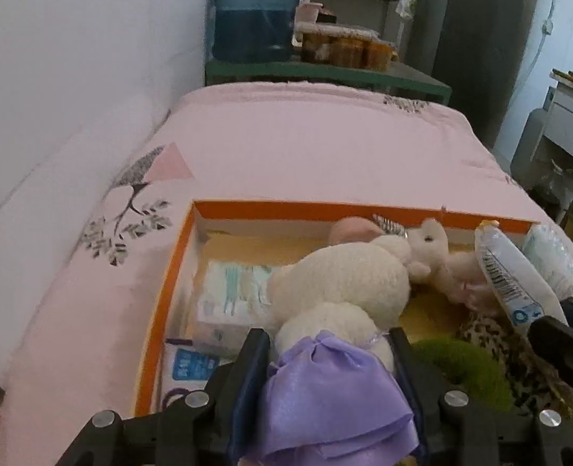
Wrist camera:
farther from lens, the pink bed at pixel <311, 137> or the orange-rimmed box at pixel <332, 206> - The pink bed
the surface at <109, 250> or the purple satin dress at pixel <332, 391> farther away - The surface at <109, 250>
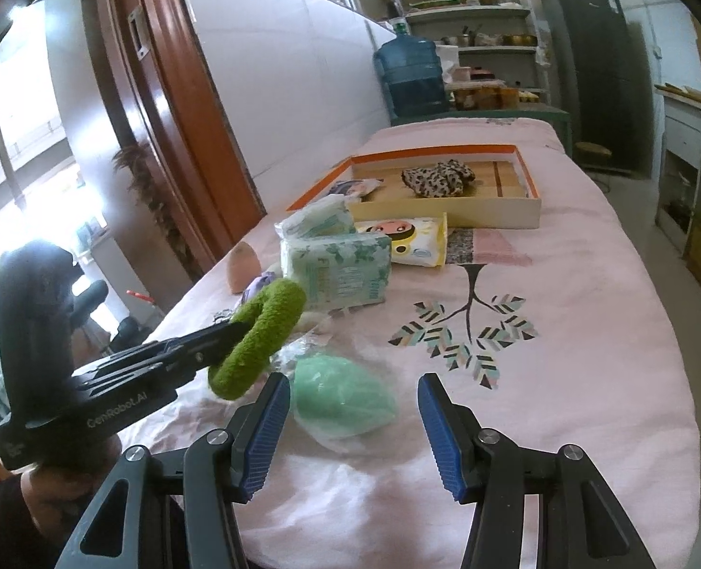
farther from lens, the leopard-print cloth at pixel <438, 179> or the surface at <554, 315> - The leopard-print cloth at pixel <438, 179>
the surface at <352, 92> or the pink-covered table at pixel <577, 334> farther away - The surface at <352, 92>
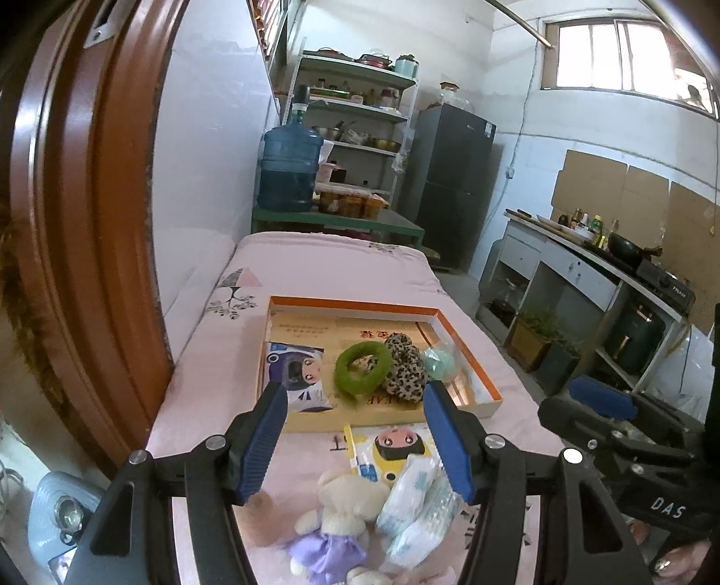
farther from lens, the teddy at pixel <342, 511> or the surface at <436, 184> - The surface at <436, 184>
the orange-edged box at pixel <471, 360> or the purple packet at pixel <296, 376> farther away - The orange-edged box
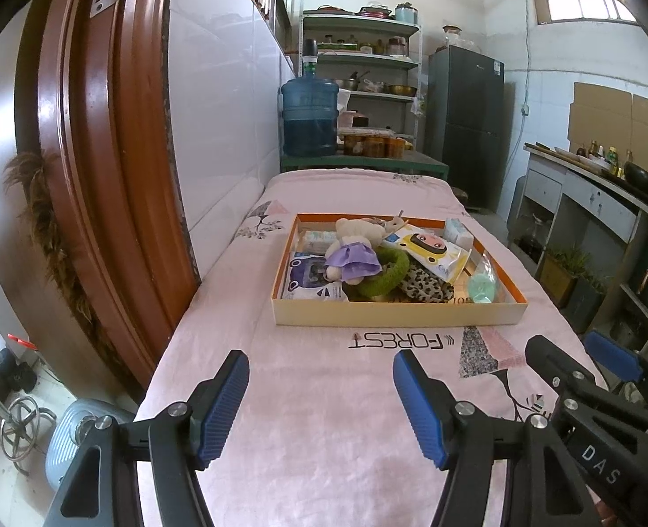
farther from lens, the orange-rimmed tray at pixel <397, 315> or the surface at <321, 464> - The orange-rimmed tray at pixel <397, 315>
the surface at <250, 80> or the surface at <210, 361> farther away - The surface at <250, 80>
